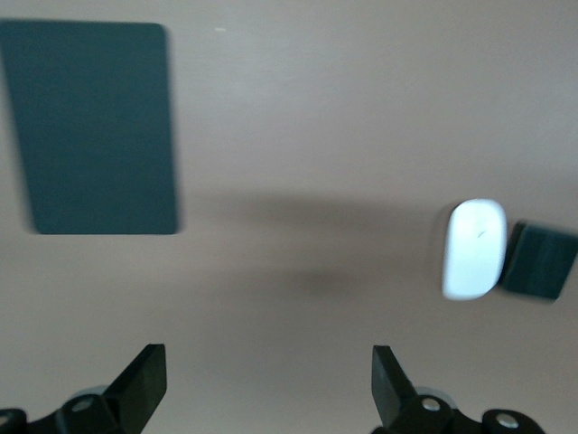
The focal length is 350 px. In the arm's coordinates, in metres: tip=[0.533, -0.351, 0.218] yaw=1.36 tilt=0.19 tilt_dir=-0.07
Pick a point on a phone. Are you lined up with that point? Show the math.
Phone: pixel (540, 263)
Where the gripper would land: (276, 220)
Offset right in the picture ≈ 0.299 m
Offset up in the picture ≈ -0.057 m
Picture right, in the arm's axes = (cos(yaw), sin(yaw)) = (cos(1.36), sin(1.36)) = (0.209, 0.978)
Picture up, in the arm's axes = (-sin(yaw), cos(yaw)) = (-0.978, 0.209)
Move = offset right * picture right + offset up * picture up = 0.299 * (0.209, 0.978) + (-0.057) * (-0.978, 0.209) = (0.118, 0.281) m
New position = tip + move = (0.533, -0.351) + (0.118, 0.281) = (0.651, -0.070) m
Length of the move = sqrt(0.118^2 + 0.281^2) = 0.305 m
Lined up (within 0.02 m)? 0.305 >= 0.02, so no
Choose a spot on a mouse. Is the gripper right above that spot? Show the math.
Mouse: pixel (475, 249)
Where the gripper would land: (276, 220)
Offset right in the picture ≈ 0.217 m
Offset up in the picture ≈ -0.034 m
Picture right, in the arm's axes = (cos(yaw), sin(yaw)) = (cos(1.36), sin(1.36)) = (0.209, 0.978)
Picture up, in the arm's axes = (-sin(yaw), cos(yaw)) = (-0.978, 0.209)
Move = offset right * picture right + offset up * picture up = 0.217 * (0.209, 0.978) + (-0.034) * (-0.978, 0.209) = (0.079, 0.205) m
New position = tip + move = (0.533, -0.351) + (0.079, 0.205) = (0.612, -0.146) m
Length of the move = sqrt(0.079^2 + 0.205^2) = 0.220 m
Lined up (within 0.02 m)? 0.220 >= 0.02, so no
